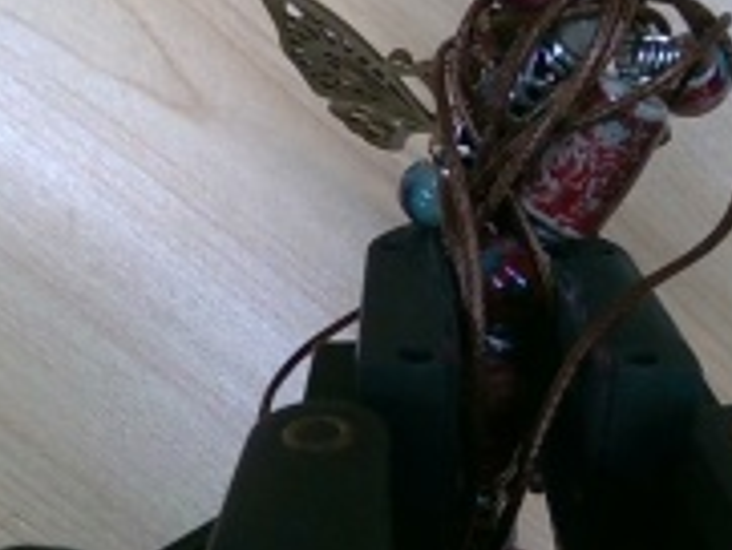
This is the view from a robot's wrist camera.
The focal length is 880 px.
The z-distance from the camera to the surface at (297, 479) is 68 millimeters.
Out of the surface at (42, 103) and the surface at (370, 365), closest to the camera is the surface at (370, 365).
The z-distance from the camera to the surface at (163, 467) is 161 millimeters.
The estimated depth of the surface at (224, 10) from the camera is 147 millimeters.
